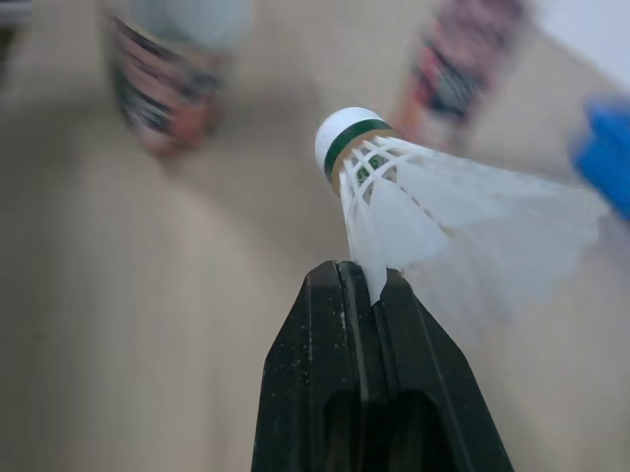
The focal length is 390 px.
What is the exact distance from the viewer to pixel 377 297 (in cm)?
7.0

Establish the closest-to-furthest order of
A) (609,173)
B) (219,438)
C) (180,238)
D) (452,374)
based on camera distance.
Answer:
(452,374) → (219,438) → (180,238) → (609,173)

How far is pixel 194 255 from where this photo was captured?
0.778 feet

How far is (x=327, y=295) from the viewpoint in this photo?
7.0cm

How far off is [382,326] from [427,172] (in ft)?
0.161

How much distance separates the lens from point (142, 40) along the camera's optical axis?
215mm

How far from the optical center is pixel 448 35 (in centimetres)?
27.7

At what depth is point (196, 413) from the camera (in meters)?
0.180

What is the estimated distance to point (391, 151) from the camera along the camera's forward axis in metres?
0.101

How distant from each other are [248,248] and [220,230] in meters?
0.023

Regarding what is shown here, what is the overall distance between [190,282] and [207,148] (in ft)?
0.401

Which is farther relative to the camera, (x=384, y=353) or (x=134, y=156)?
(x=134, y=156)

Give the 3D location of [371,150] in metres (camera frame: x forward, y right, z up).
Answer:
(0.104, 0.015, 0.023)

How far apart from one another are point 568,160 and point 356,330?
0.408m

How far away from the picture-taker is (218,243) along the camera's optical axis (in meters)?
0.245

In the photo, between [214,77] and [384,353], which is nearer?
[384,353]

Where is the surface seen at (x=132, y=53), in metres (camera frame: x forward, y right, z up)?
(0.223, -0.108, 0.107)

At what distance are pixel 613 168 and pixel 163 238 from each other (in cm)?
38.1

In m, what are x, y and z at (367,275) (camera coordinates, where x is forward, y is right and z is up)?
(0.076, 0.010, -0.008)

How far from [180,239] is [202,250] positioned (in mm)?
16

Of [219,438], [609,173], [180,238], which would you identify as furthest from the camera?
[609,173]

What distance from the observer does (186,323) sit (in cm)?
20.8

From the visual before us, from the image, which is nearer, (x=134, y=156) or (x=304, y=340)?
(x=304, y=340)
